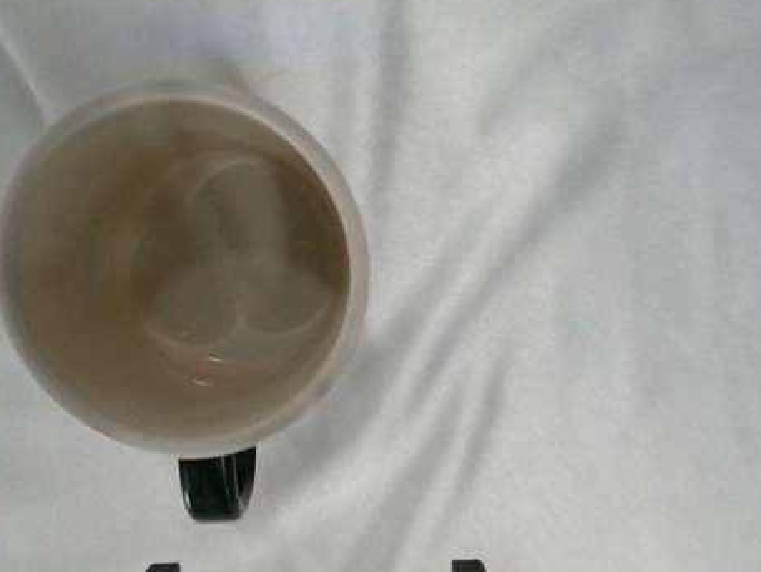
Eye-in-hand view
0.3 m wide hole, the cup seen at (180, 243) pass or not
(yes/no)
yes
